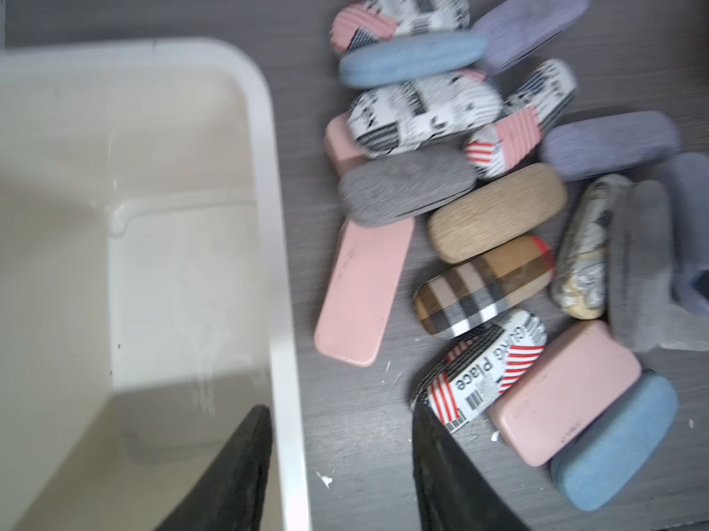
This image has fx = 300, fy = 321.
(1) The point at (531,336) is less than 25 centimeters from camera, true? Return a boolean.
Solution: false
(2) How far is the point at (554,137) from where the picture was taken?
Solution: Somewhere near 34.6 centimeters.
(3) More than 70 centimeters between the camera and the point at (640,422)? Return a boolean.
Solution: false
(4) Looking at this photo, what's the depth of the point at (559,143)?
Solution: Somewhere near 34.3 centimeters.
